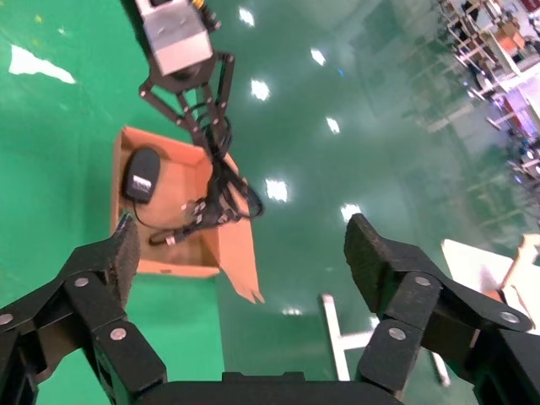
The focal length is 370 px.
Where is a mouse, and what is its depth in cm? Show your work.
Pixel: (142, 175)
Edge pixels: (124, 169), (158, 179)
Apparent span = √((158 - 124)² + (179 - 169)²) = 35 px
True span ≈ 6.0 cm
Depth = focal length · true span / apparent span = 370 · 6.0 / 35 = 63.4 cm
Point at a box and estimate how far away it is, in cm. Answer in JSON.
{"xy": [181, 262], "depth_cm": 66.9}
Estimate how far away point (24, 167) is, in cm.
57.1
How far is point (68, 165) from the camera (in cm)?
61.9
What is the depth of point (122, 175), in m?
0.652
